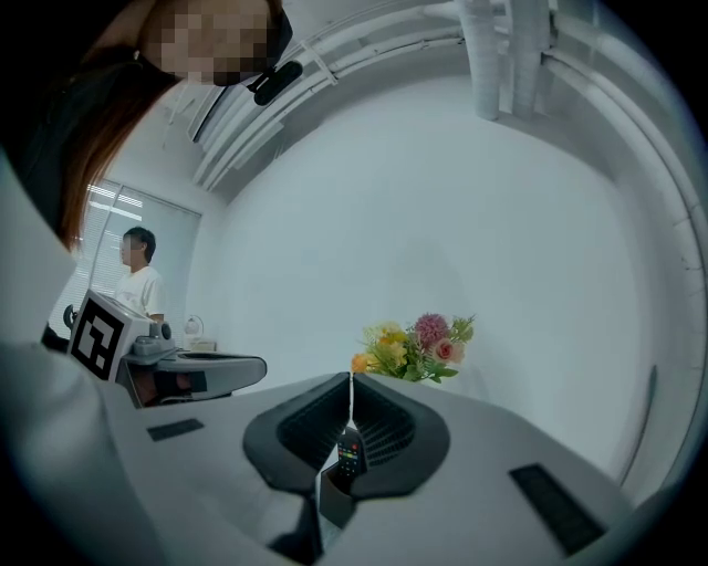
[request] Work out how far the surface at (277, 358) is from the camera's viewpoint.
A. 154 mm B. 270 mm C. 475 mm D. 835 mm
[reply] D.
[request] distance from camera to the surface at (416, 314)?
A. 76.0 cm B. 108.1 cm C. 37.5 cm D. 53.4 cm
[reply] D.
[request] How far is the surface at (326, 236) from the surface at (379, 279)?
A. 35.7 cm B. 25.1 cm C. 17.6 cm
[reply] A.
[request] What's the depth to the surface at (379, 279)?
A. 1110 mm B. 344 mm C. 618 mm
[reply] C.
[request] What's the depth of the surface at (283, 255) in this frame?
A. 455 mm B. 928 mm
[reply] B.
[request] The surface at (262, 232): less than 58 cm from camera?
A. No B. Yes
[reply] A.
